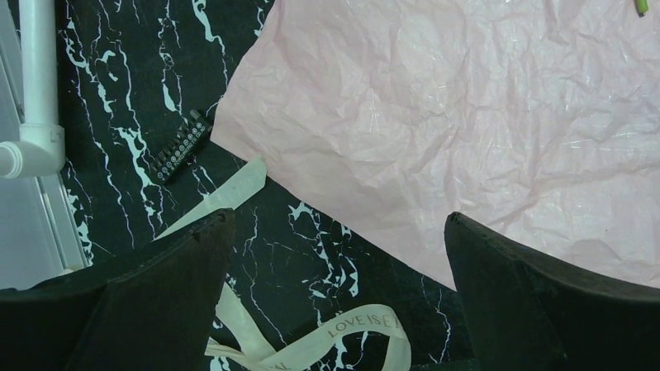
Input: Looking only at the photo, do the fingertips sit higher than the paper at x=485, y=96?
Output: No.
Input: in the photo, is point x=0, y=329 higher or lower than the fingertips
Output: In the photo, point x=0, y=329 appears lower than the fingertips.
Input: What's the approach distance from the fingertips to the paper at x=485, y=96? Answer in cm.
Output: Approximately 13.5 cm.
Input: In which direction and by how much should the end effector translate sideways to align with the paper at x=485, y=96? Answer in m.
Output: Looks like 0.108 m right.
